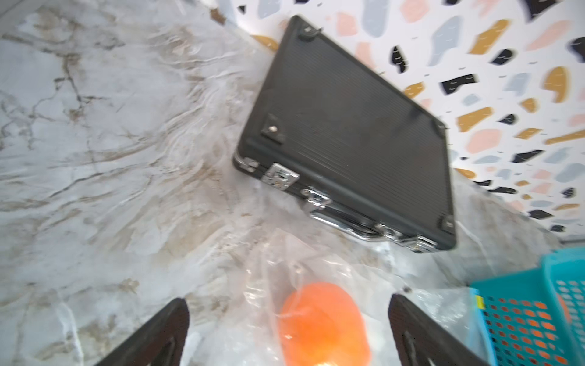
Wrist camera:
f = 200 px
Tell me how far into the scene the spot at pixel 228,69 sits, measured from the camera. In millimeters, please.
272

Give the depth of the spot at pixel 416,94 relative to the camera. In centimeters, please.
34.3

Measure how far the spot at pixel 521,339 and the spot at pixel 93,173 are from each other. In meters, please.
0.515

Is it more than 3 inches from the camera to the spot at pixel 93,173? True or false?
true

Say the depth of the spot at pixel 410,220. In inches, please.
9.3

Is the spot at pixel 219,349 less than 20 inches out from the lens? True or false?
true

